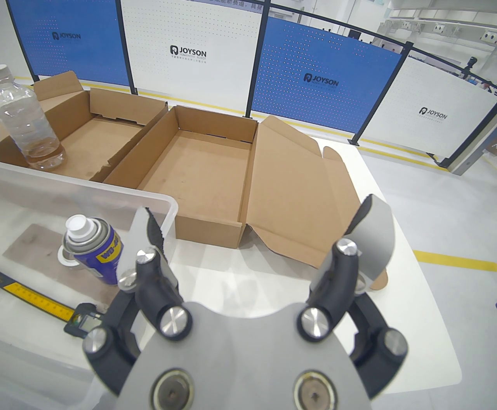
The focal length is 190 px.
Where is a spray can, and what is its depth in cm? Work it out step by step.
Location: (95, 248)
Edge pixels: (82, 264), (112, 228)
Size in the image = √((112 - 82)² + (264 - 228)²) = 47 px
Actual size ≈ 4.5 cm
Depth = focal length × actual size / size in the image = 190 × 4.5 / 47 = 18.2 cm
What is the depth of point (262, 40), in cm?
182.1
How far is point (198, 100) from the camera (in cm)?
232.5
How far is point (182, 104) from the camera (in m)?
2.297
